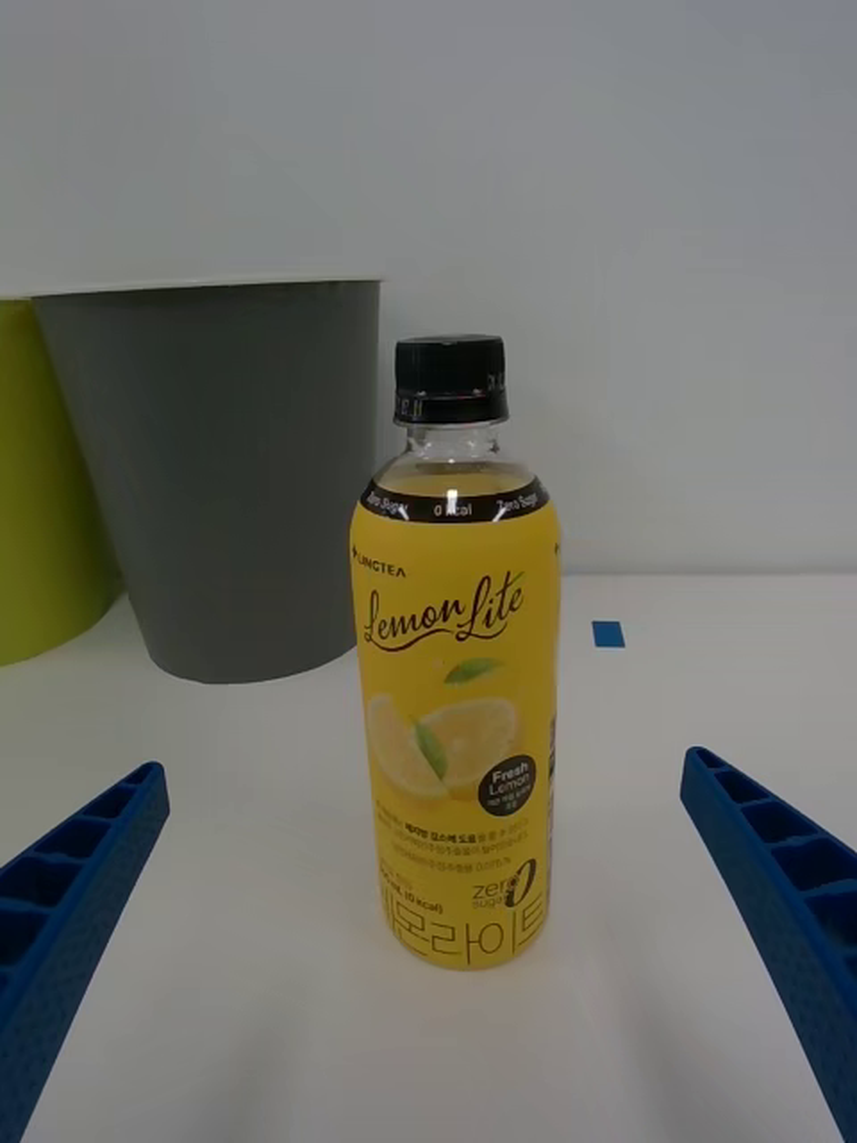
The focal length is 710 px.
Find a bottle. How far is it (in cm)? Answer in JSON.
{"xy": [456, 568], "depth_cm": 18.2}
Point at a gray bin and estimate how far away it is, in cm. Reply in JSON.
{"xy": [227, 470], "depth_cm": 37.0}
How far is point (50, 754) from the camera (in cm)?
36.9
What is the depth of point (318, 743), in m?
0.367
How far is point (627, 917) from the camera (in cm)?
25.7
